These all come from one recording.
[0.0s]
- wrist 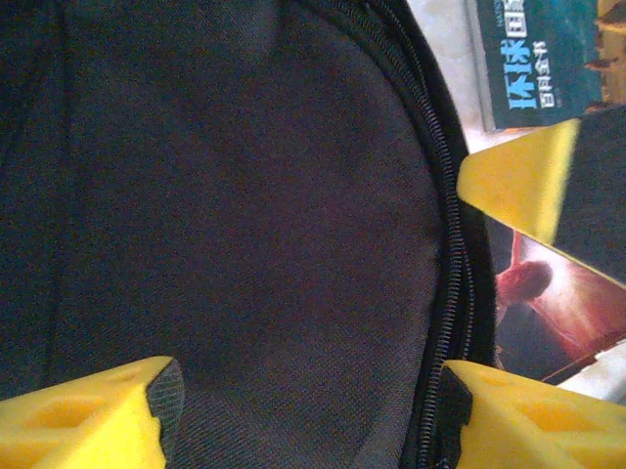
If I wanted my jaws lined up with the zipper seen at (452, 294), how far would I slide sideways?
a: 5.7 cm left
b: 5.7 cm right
b
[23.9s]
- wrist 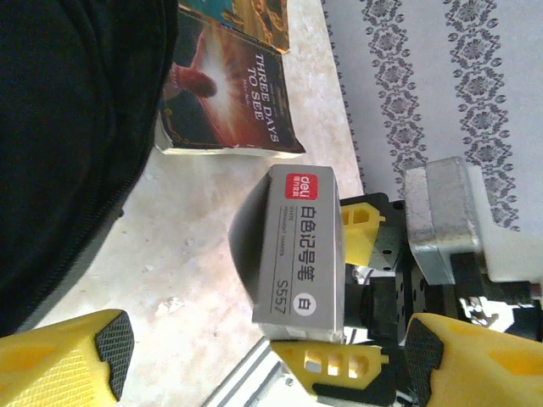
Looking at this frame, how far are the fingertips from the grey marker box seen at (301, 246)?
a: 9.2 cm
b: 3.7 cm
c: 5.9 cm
c
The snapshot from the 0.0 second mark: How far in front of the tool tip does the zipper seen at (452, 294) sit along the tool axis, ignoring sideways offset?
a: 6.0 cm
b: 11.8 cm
a
